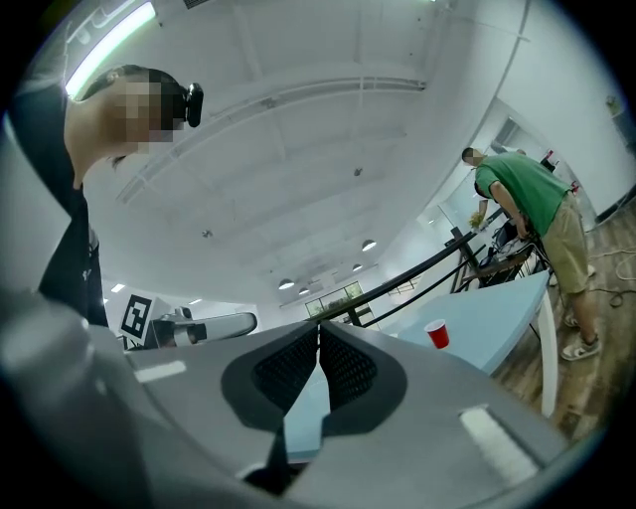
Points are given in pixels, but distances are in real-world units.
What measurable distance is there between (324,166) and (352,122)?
1.055 meters

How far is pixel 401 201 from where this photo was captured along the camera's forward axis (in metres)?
4.119

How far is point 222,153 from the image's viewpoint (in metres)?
1.943

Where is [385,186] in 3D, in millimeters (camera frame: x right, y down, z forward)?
(2094, -1972, 4398)

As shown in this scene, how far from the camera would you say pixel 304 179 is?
314.5 cm

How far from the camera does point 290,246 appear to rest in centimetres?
531.4

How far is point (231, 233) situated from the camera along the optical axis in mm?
3637

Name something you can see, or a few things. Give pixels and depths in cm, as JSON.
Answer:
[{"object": "red cup", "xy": [435, 334], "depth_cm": 37.9}]

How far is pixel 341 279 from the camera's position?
734.4cm

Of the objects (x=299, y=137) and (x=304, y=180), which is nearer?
(x=299, y=137)

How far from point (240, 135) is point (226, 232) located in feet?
8.057

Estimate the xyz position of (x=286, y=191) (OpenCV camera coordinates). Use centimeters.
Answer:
(-74.7, -128.9, 325.9)

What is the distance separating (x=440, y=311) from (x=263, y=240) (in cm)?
452.4

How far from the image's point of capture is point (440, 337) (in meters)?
0.371

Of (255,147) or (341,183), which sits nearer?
(255,147)

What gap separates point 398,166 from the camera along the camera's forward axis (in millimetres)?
3523

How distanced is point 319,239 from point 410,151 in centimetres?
403.3

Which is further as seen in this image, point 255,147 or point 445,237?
point 445,237
